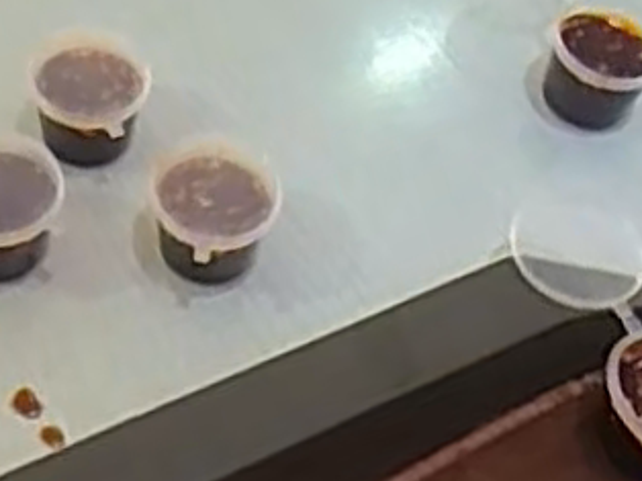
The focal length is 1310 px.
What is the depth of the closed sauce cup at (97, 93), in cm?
44.0
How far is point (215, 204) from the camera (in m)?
0.40
